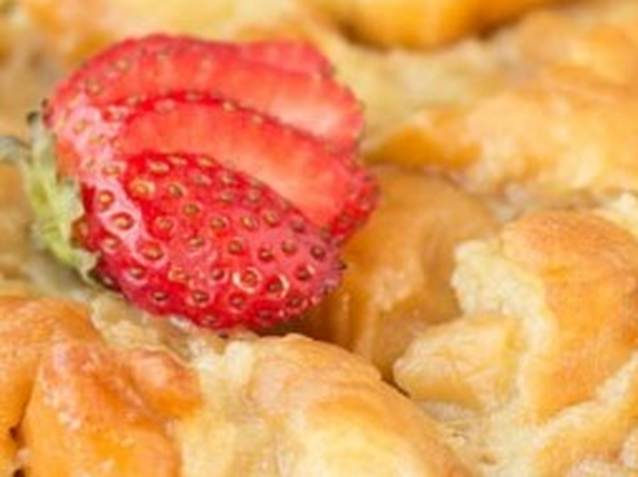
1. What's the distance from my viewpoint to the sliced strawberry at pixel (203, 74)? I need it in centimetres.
Approx. 52 cm
